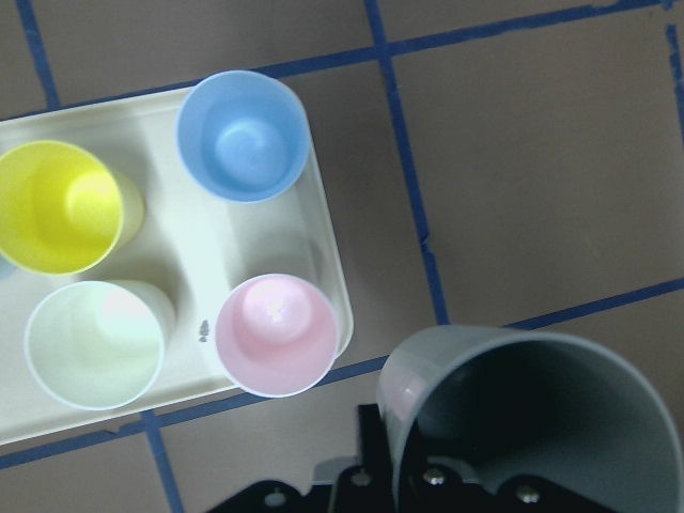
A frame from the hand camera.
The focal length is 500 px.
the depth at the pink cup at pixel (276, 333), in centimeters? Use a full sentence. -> The pink cup at pixel (276, 333) is at a depth of 35.9 cm.
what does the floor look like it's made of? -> square tiles, maybe ceramic or stone
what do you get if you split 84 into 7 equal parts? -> each part is 12.
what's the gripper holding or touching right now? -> a grey cup
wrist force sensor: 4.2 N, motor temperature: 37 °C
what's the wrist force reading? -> 4.2 N
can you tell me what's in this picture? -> a gripper with a grey cup at the lower right, next to a white tray of colorful cups on a brownish tiled surface with blue lines.
